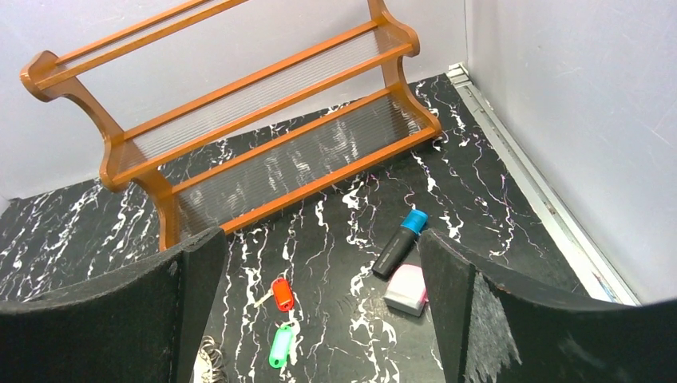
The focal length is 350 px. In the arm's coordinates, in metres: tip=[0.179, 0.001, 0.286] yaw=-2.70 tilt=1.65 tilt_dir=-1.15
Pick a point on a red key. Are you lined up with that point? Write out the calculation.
Red key: at (280, 287)
Going straight down, the gripper lands: below the picture
Offset right in the picture ≈ -0.153 m
Offset up in the picture ≈ 0.150 m
Picture right, in the arm's axes = (cos(yaw), sin(yaw)) = (cos(-2.70), sin(-2.70)) = (-0.904, -0.427)
Picture up, in the arm's axes = (-sin(yaw), cos(yaw)) = (0.427, -0.904)
Move = offset right × picture right + offset up × picture up = -0.153 × (-0.904, -0.427) + 0.150 × (0.427, -0.904) = (0.202, -0.070) m
New position = tip + move = (0.179, 0.001) + (0.202, -0.070) = (0.381, -0.069) m
Length of the move = √(0.202² + (-0.070)²) = 0.214 m
Lined up (within 0.02 m)? 0.214 ≥ 0.02, so no
